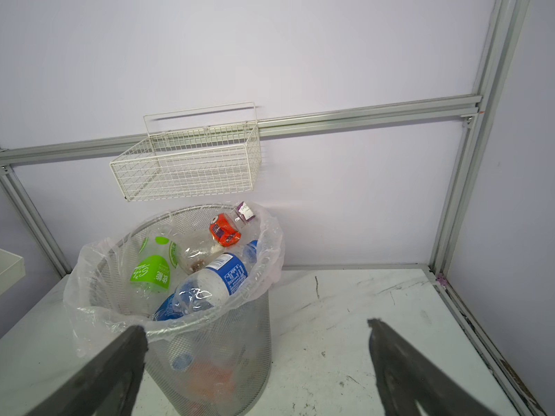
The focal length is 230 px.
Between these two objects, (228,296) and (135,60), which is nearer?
(228,296)

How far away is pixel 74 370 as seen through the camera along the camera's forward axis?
18.87 inches

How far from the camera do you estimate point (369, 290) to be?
61.8 centimetres

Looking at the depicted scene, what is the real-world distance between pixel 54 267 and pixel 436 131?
1.180 m

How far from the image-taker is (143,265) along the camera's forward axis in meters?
0.360

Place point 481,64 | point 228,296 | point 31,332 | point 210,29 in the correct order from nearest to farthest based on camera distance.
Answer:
point 228,296 < point 210,29 < point 481,64 < point 31,332

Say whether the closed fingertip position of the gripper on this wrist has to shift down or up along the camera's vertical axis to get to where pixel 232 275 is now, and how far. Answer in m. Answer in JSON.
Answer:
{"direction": "down", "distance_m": 0.034}

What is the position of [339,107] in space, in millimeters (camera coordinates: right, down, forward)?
(129, -203, 513)

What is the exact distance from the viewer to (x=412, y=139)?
545 mm

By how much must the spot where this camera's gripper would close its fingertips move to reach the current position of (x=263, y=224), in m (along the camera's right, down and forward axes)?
(-0.012, -0.025, 0.266)

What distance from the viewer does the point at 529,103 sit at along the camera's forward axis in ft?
1.396

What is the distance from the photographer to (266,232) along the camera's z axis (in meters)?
0.348

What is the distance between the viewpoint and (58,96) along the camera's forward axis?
1.653ft

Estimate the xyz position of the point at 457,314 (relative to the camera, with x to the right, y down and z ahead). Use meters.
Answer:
(0.395, 0.221, 0.572)

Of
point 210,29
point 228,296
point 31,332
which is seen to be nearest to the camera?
point 228,296

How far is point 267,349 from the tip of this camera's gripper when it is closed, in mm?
391

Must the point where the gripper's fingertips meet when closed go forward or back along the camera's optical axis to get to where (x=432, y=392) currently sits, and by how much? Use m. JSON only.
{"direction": "back", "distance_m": 0.029}

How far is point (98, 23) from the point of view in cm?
43.7

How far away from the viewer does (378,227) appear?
2.159 feet

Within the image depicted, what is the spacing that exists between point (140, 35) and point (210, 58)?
0.149 meters

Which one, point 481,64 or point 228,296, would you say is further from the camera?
point 481,64

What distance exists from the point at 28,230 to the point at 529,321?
1240mm

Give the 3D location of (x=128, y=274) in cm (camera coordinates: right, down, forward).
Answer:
(-25.3, 10.5, 37.3)

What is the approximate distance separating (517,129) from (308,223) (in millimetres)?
427

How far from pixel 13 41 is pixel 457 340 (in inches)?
43.69

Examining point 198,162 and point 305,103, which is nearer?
point 305,103

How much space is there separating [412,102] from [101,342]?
62.6 centimetres
